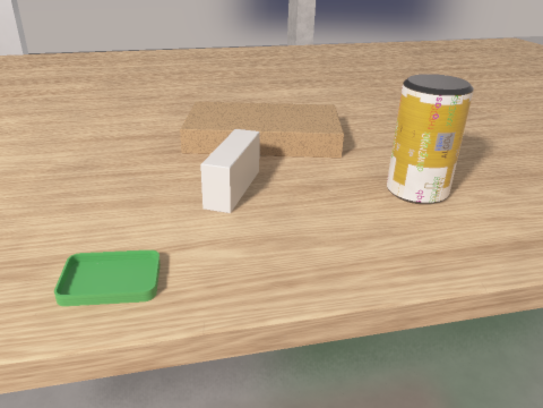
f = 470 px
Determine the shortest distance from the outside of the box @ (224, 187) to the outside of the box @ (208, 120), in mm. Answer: About 41 mm
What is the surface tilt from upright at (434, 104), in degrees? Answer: About 0 degrees
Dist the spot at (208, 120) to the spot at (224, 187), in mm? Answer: About 187 mm
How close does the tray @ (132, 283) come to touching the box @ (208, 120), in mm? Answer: About 231 mm
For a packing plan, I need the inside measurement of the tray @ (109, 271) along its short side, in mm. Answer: About 52 mm
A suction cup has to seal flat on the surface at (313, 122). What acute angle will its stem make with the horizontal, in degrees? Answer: About 90 degrees
